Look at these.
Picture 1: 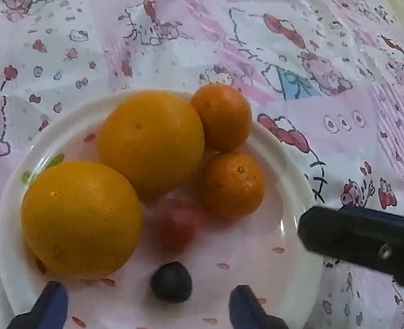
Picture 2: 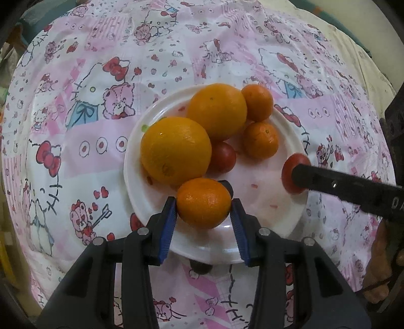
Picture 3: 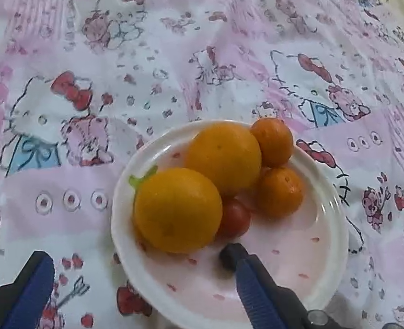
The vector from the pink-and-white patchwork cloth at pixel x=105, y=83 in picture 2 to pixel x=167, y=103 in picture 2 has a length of 10 cm.
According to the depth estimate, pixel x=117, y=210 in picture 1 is 13 cm from the camera.
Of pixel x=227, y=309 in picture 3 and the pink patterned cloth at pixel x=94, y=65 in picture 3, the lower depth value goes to pixel x=227, y=309 in picture 3.
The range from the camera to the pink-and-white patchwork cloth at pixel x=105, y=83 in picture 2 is 16 cm.
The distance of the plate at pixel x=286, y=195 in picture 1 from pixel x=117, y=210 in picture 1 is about 12 cm.
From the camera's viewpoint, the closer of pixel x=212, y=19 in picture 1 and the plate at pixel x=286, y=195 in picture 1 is the plate at pixel x=286, y=195 in picture 1.
